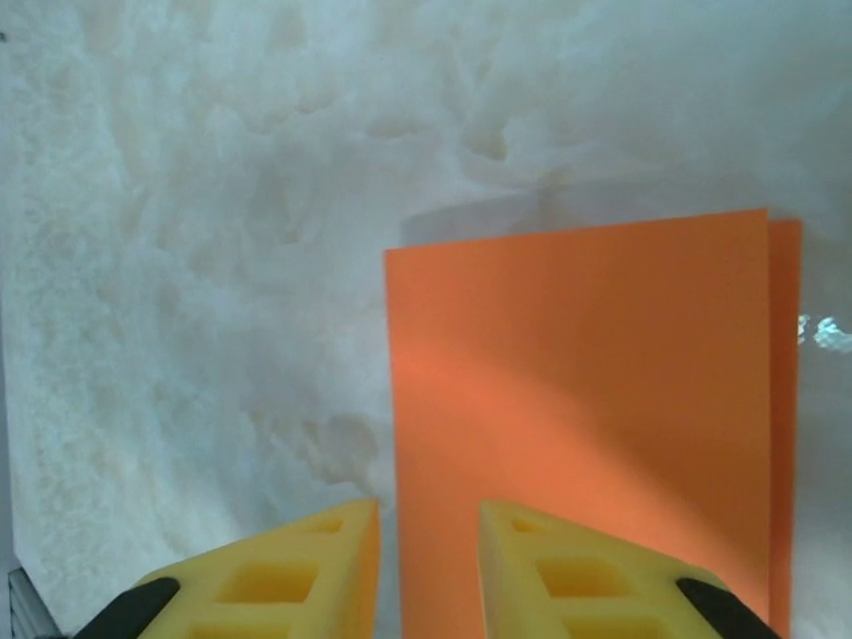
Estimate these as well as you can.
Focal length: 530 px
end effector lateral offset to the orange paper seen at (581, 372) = right 3.2cm
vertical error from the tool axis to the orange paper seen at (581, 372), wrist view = up 1.6cm
